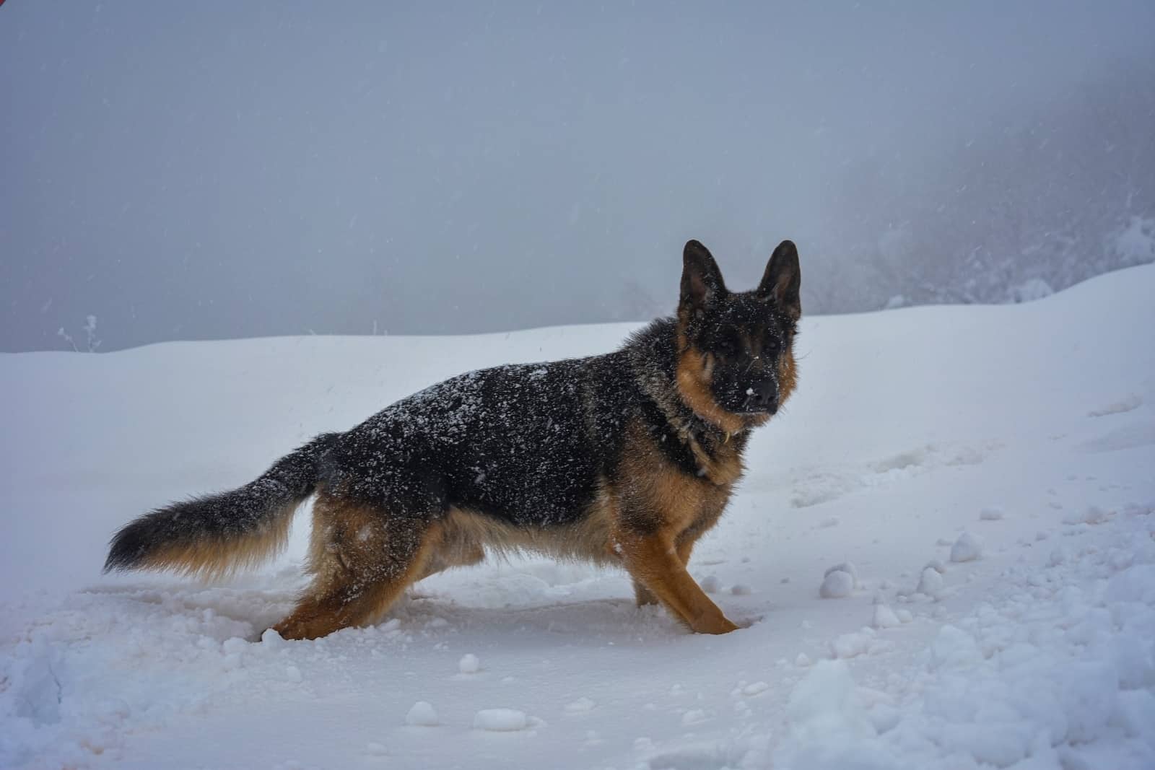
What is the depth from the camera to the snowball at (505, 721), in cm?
286.9
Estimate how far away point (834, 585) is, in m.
4.410
